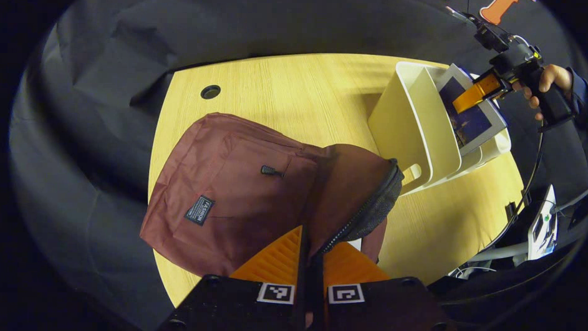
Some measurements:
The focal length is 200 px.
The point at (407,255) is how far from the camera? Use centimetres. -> ~34.4 cm.
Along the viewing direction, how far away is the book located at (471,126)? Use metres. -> ~0.246 m.
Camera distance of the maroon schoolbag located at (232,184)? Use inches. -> ~11.8 in.
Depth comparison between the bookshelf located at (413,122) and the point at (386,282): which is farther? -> The bookshelf located at (413,122).
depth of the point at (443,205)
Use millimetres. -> ~390 mm.
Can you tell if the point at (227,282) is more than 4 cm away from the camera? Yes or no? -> Yes.
